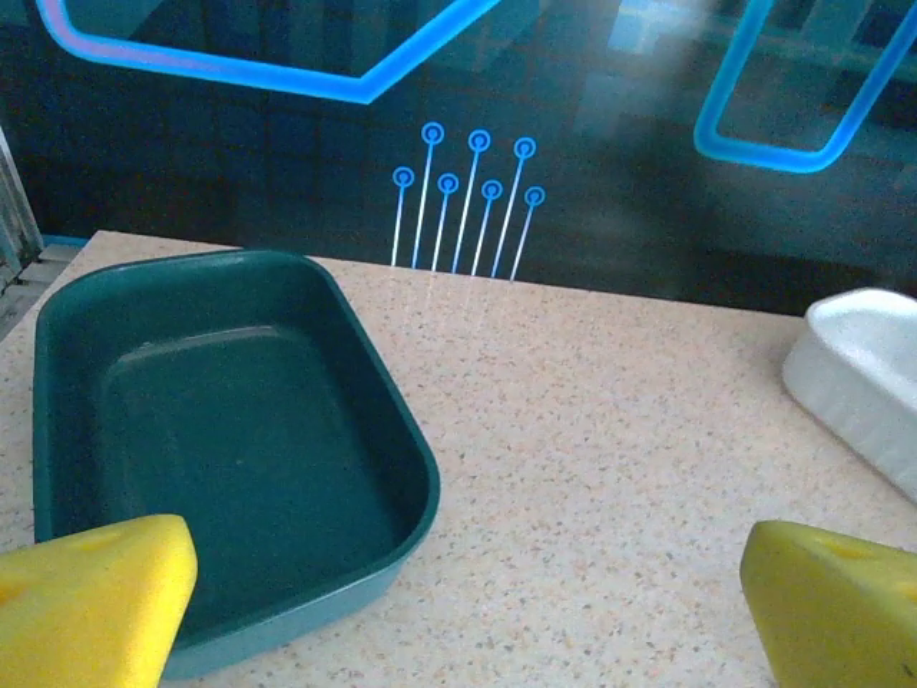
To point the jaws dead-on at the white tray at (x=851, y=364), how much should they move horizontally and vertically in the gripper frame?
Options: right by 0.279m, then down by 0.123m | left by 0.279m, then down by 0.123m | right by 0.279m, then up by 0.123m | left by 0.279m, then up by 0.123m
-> right by 0.279m, then down by 0.123m
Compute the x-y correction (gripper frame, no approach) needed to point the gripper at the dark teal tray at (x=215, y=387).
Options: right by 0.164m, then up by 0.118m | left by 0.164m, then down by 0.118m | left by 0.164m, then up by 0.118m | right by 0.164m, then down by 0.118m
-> left by 0.164m, then down by 0.118m
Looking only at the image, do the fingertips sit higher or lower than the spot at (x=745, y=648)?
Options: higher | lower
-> higher
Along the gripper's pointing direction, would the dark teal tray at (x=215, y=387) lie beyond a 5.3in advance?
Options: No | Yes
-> Yes
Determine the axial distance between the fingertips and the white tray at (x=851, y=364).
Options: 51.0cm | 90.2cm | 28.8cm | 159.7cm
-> 28.8cm
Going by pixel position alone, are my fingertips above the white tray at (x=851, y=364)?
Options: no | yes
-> no
